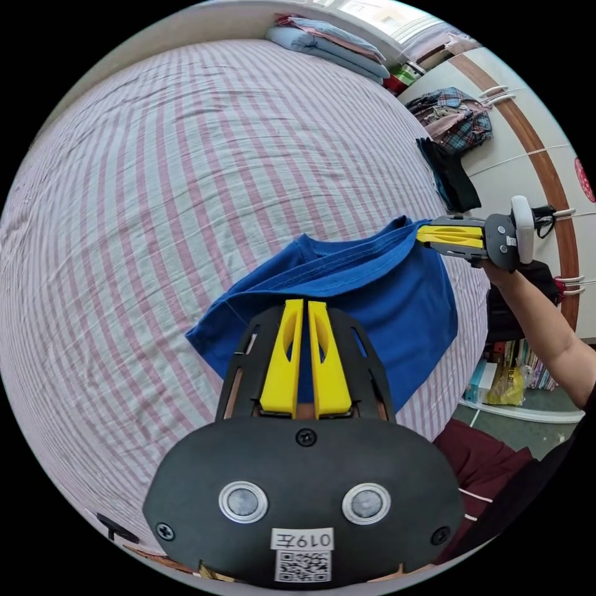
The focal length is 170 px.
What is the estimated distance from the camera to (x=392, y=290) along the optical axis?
28.8cm

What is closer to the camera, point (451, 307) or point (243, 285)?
point (243, 285)

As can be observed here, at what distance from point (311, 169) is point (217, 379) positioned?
358mm

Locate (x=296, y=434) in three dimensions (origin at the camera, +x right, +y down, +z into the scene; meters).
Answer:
(-0.001, 0.044, 0.048)

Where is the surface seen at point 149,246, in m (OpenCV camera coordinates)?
(-0.198, -0.072, 0.172)

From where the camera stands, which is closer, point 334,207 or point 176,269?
point 176,269

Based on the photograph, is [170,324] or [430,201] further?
[430,201]

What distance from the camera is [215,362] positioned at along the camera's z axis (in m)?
0.196

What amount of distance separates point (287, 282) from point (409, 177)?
50.5 centimetres

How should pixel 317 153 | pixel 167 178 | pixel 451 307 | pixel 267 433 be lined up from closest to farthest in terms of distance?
pixel 267 433, pixel 167 178, pixel 317 153, pixel 451 307

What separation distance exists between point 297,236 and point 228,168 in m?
0.152

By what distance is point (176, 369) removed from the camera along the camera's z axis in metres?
0.185

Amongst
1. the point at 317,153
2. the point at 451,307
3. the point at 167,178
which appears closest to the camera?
the point at 167,178

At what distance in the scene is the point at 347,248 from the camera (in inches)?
10.02

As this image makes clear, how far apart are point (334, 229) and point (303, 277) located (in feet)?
0.342

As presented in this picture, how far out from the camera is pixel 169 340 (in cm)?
18.4

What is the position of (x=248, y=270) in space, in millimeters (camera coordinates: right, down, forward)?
(-67, -41, 218)

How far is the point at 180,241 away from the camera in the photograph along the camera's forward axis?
189 mm

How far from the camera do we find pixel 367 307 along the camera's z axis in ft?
0.877

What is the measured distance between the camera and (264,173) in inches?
8.70

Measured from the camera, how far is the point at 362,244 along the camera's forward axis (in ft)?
0.853

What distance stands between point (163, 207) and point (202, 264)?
0.349ft

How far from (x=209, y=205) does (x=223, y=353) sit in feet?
0.647
